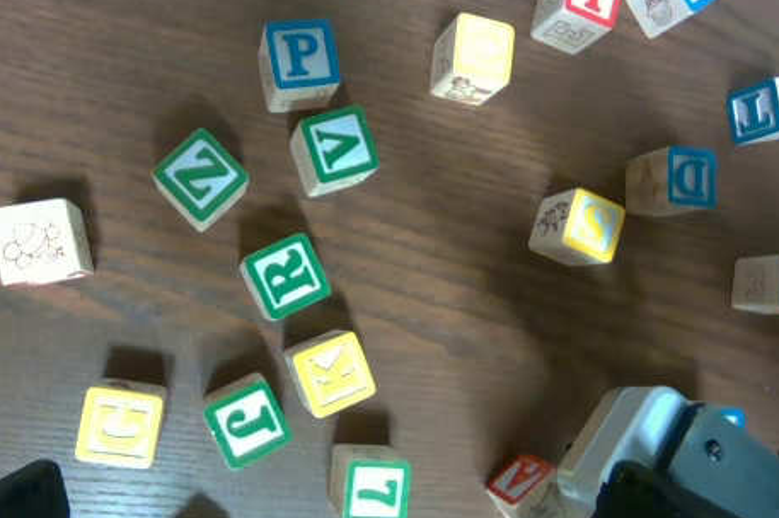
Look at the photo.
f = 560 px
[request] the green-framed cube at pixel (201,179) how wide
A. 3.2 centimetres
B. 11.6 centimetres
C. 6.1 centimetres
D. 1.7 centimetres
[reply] A
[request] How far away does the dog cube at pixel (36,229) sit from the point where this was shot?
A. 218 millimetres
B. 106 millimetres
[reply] A
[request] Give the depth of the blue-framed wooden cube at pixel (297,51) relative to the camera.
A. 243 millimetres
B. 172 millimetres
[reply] A
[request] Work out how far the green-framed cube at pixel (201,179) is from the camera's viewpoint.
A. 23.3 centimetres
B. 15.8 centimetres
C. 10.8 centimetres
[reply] A
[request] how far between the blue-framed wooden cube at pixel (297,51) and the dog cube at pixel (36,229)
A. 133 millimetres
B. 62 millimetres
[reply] A
